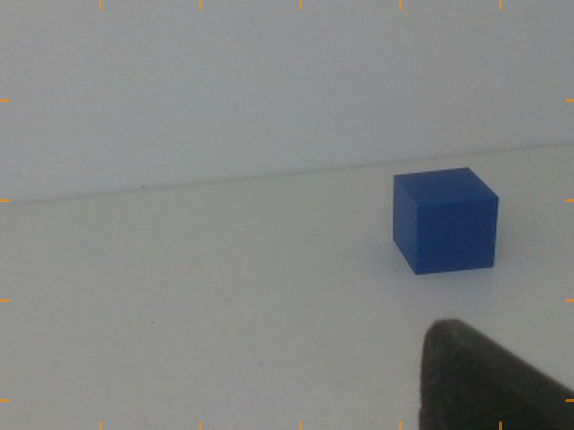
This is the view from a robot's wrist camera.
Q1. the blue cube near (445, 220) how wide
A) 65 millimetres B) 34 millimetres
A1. A

